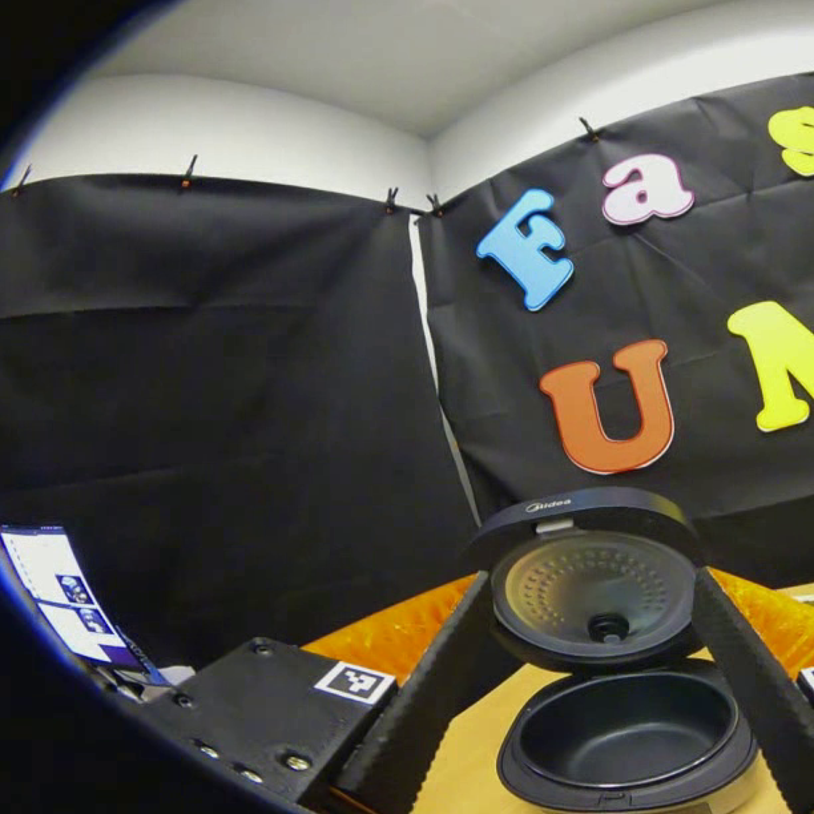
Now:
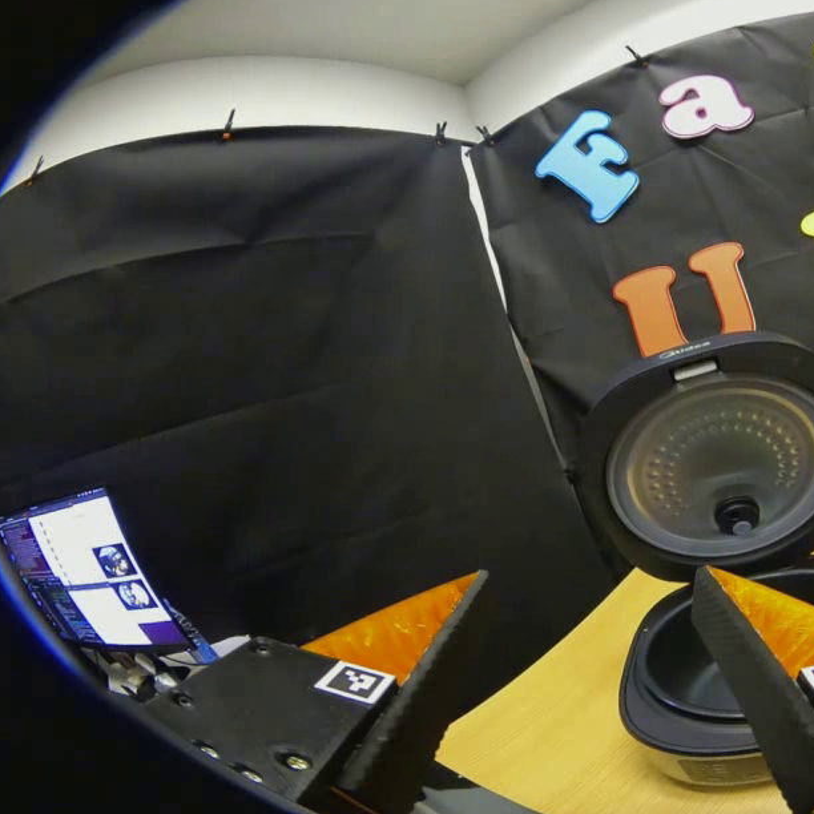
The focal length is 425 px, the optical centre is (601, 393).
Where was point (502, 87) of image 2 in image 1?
[463, 147]
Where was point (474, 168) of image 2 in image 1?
[420, 239]
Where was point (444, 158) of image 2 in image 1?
[392, 228]
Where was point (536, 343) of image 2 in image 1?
[465, 428]
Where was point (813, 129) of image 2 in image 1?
[753, 216]
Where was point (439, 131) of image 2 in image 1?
[390, 197]
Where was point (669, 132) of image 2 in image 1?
[608, 218]
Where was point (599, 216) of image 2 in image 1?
[532, 304]
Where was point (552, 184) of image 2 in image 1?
[491, 266]
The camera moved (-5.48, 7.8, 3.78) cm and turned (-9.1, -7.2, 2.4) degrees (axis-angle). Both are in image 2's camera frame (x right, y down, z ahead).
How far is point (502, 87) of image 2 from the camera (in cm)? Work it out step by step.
Same point in image 1: (463, 147)
Lens distortion: too large to triangulate
Depth ≈ 145.5 cm
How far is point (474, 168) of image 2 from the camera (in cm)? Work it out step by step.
Same point in image 1: (420, 239)
Lens distortion: too large to triangulate
Depth ≈ 110.3 cm
